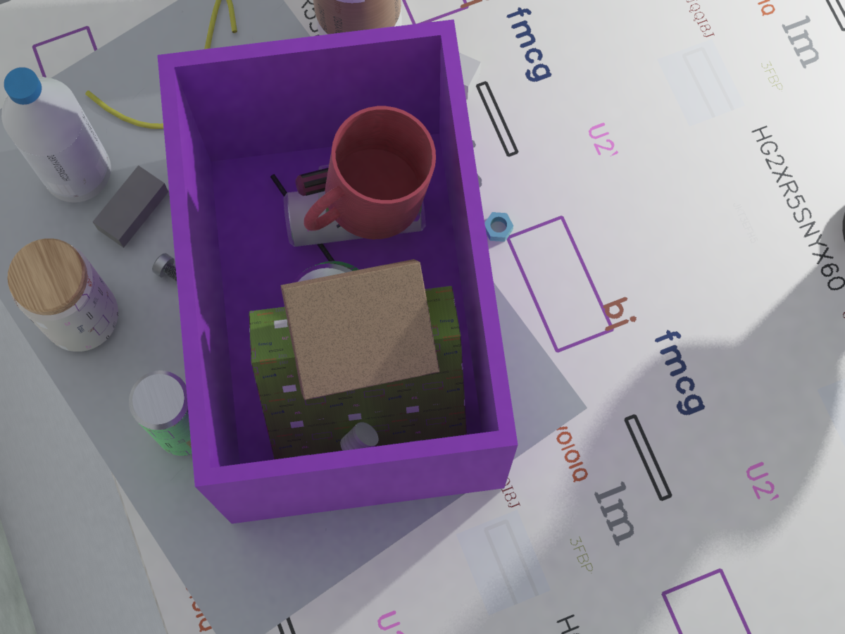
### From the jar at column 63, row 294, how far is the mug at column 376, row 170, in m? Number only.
0.30

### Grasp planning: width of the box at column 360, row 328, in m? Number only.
0.12

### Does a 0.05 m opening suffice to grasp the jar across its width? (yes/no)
No.

